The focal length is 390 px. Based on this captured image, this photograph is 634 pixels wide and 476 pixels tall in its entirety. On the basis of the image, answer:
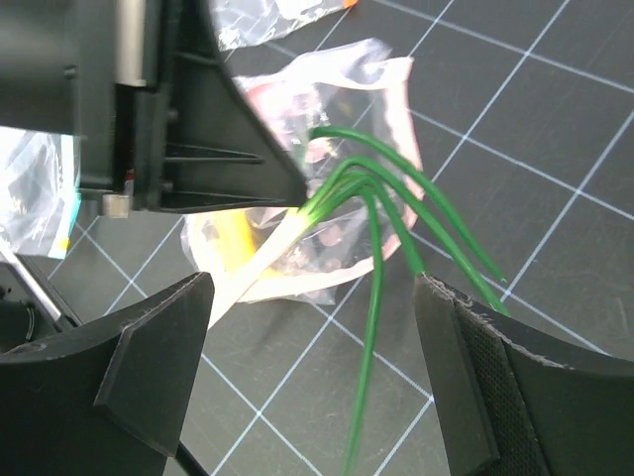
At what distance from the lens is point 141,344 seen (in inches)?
3.58

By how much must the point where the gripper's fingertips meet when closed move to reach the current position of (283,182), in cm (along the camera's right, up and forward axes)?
(-1.4, 4.5, 4.3)

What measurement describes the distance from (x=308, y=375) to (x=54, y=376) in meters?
0.306

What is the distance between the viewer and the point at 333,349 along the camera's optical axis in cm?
34.9

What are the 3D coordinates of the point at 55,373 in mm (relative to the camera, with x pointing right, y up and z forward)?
(-42, -22, 62)

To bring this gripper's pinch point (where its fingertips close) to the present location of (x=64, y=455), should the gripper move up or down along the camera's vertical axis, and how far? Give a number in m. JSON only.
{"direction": "down", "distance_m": 0.021}

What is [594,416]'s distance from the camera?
5.3cm

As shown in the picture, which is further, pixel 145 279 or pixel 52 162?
pixel 52 162

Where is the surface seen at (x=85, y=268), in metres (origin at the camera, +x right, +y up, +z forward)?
(-0.276, -0.036, 0.457)

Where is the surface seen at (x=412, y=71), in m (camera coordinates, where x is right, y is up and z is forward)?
(0.100, 0.176, 0.410)

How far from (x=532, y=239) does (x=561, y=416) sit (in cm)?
30.6

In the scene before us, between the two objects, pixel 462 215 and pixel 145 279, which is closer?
pixel 462 215

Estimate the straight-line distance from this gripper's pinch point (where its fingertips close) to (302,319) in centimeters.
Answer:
22.4

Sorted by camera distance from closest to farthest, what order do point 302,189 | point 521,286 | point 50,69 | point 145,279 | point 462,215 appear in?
point 50,69 → point 302,189 → point 521,286 → point 462,215 → point 145,279

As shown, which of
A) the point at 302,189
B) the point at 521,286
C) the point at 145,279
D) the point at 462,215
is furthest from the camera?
the point at 145,279

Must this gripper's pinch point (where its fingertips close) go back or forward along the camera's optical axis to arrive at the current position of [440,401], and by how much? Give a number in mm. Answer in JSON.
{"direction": "back", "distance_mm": 29}

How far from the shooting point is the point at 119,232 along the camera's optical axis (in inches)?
18.03

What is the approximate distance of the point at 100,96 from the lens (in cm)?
11.6

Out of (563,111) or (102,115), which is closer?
(102,115)

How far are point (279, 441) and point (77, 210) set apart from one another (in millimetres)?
360

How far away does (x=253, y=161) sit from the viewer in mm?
177

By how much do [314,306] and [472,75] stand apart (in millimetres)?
279

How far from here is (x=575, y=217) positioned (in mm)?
324

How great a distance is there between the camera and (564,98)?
356 mm

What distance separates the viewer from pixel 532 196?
1.111ft

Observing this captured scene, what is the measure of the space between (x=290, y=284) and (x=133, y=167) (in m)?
0.219

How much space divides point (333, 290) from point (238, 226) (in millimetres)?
107
